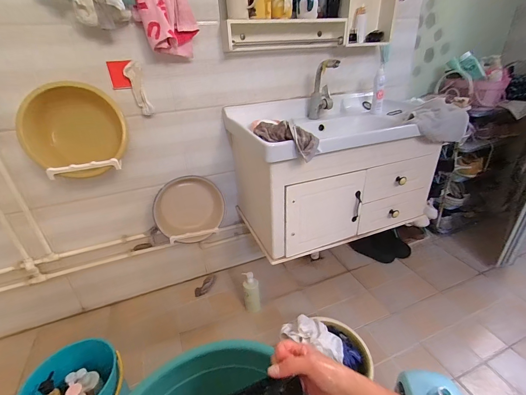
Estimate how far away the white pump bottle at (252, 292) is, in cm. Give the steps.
Edge pixels: (249, 271), (253, 312)
Actual span ≈ 18.9 cm
Apparent span = √((253 - 249)² + (312 - 271)²) = 41 px
Focal length ≈ 270 px
Depth = focal length × actual span / apparent span = 270 × 18.9 / 41 = 124.5 cm
